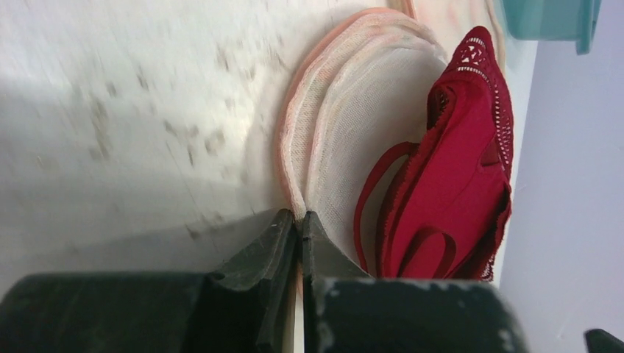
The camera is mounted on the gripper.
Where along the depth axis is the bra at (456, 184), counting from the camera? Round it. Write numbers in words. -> Seventeen centimetres
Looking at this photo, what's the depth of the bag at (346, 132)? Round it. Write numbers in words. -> Sixteen centimetres
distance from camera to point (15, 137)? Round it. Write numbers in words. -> Eight centimetres
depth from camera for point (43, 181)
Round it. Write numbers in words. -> Nine centimetres
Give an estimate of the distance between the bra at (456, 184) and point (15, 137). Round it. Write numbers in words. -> Eighteen centimetres
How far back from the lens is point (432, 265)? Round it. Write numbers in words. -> Seventeen centimetres
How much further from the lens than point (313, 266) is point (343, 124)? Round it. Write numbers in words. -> Eight centimetres
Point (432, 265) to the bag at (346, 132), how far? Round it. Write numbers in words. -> Eight centimetres
